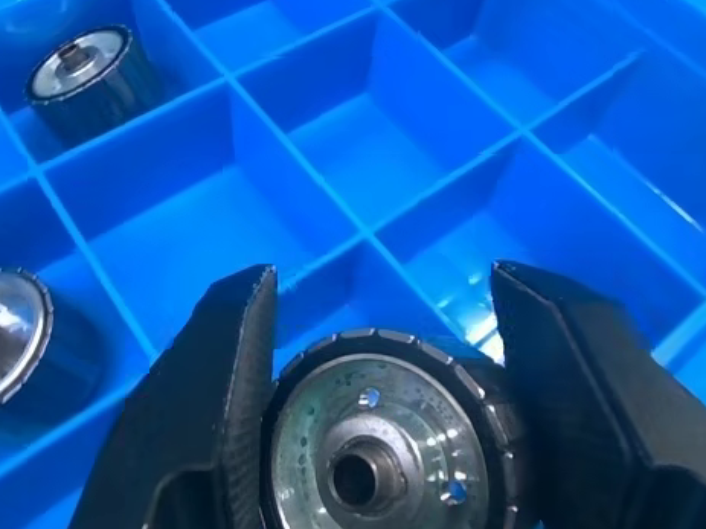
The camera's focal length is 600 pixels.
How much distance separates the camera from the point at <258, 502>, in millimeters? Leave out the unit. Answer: 76
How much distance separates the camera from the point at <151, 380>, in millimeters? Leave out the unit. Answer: 67
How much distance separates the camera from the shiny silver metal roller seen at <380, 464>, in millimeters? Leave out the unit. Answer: 74
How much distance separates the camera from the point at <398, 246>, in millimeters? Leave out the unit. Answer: 153
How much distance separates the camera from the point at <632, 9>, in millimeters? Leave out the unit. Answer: 168
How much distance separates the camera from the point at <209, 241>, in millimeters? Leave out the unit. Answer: 165
